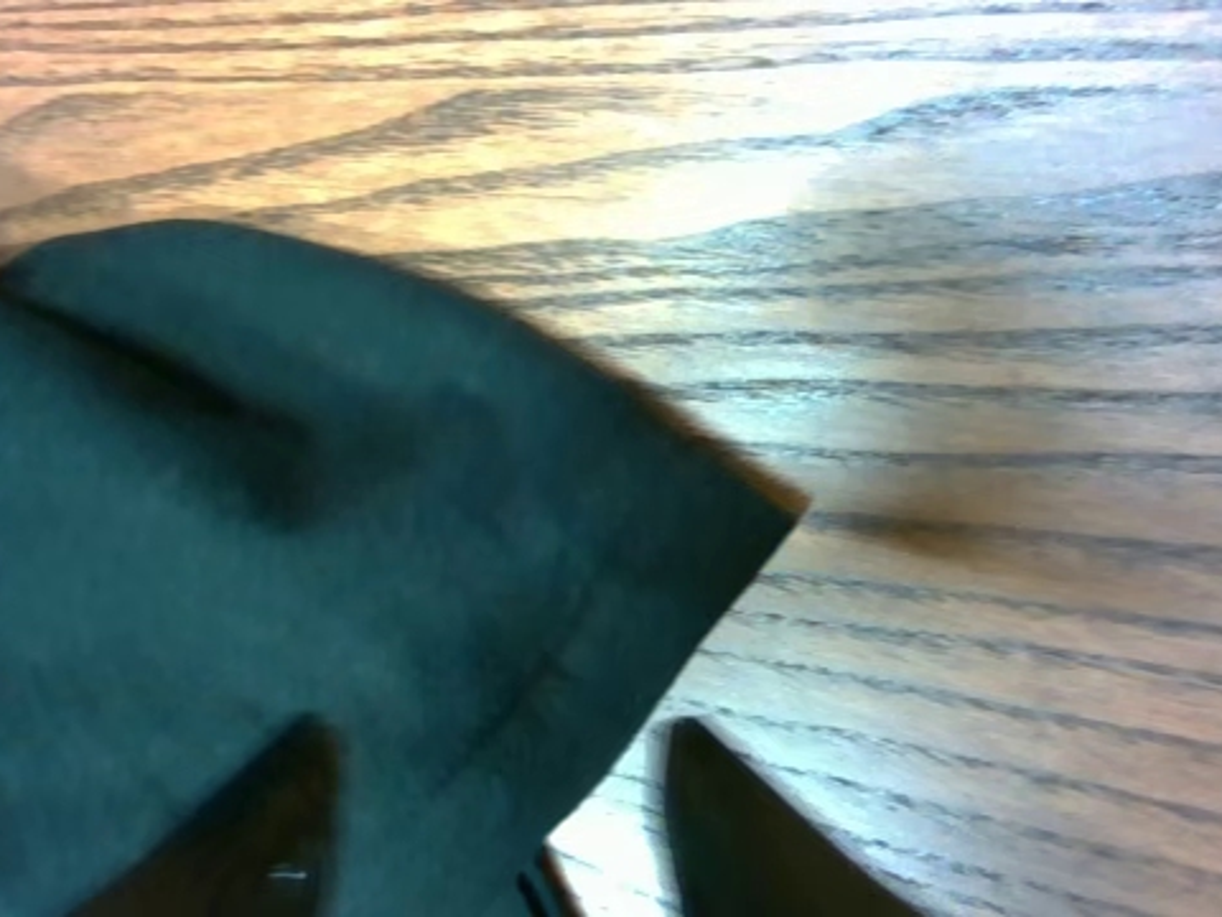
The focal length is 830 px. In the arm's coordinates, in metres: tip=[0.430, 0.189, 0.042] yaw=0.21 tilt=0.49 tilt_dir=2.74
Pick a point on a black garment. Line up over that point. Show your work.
Black garment: pixel (159, 495)
Spot straight below the gripper: (607, 628)
Gap right in the image ≈ -0.091 m
Gap up in the image ≈ 0.015 m
Image right, in the arm's axes = (cos(yaw), sin(yaw)) = (cos(0.21), sin(0.21)) = (0.978, 0.208)
Image up, in the arm's axes = (-sin(yaw), cos(yaw)) = (-0.208, 0.978)
Move = gap right × image right + gap up × image up = -0.091 × (0.978, 0.208) + 0.015 × (-0.208, 0.978) = (-0.092, -0.004) m
Target = tip + move = (0.430, 0.189) + (-0.092, -0.004) = (0.338, 0.185) m
Length of the move = √((-0.092)² + (-0.004)²) = 0.092 m
Lined up to begin with (within 0.02 m)? 0.092 ≥ 0.02, so no
